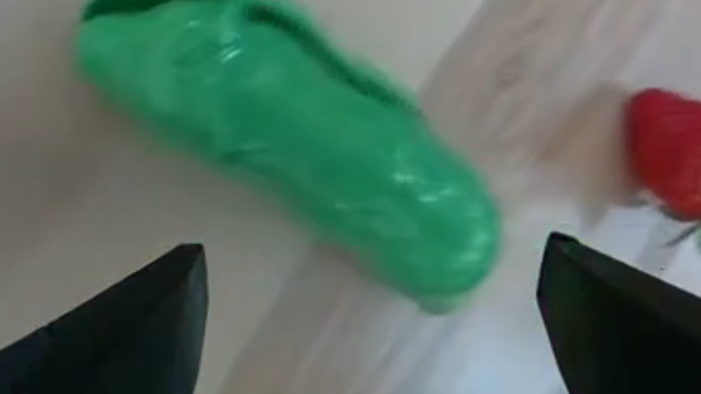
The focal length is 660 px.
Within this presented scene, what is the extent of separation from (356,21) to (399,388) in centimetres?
8.8

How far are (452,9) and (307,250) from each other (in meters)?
0.06

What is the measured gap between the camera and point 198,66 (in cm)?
10.0

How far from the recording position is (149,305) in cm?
8.0

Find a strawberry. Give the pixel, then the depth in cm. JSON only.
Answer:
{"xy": [699, 157], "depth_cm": 16.2}

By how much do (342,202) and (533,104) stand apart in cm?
6.9

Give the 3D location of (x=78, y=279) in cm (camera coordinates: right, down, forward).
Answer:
(-4.9, 1.5, 11.7)

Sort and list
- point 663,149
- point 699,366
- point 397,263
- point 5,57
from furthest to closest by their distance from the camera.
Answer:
1. point 663,149
2. point 397,263
3. point 5,57
4. point 699,366

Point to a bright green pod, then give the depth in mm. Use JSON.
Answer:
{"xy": [285, 159], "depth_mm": 109}

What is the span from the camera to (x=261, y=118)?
10.5 cm

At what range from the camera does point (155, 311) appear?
3.16 inches

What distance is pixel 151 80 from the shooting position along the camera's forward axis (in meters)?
0.10

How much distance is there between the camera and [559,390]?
0.19m

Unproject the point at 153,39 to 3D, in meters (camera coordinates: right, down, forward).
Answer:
(-0.031, -0.025, 0.101)

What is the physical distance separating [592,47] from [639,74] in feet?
0.07

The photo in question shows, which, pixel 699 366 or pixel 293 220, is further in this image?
pixel 293 220

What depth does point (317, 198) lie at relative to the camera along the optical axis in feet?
0.37

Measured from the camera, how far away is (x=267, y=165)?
11.0 cm

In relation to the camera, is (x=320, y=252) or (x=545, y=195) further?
(x=545, y=195)
